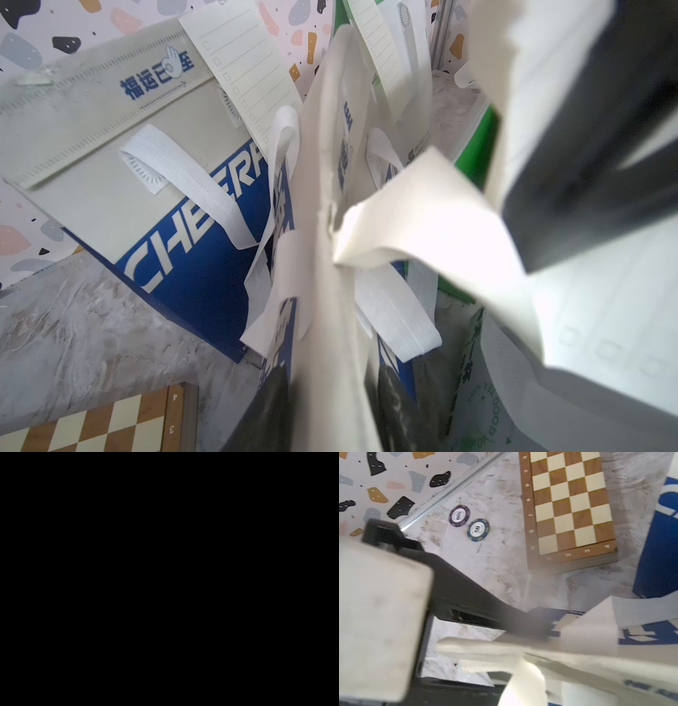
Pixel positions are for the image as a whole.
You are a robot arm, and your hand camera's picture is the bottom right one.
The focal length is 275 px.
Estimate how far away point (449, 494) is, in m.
0.518
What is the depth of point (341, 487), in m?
0.488
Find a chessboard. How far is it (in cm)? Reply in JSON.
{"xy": [567, 489], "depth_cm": 39.4}
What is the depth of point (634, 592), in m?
0.333
